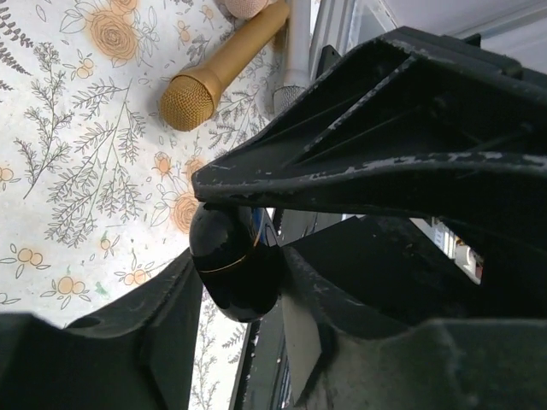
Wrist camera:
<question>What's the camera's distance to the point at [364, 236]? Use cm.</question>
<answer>16.0</answer>
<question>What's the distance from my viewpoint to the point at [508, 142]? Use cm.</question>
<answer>8.3</answer>
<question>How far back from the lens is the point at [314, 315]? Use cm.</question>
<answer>8.1</answer>
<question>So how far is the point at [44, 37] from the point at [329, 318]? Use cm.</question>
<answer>30.6</answer>
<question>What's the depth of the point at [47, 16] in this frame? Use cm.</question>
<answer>27.0</answer>
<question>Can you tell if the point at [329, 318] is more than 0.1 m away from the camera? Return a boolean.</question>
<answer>false</answer>
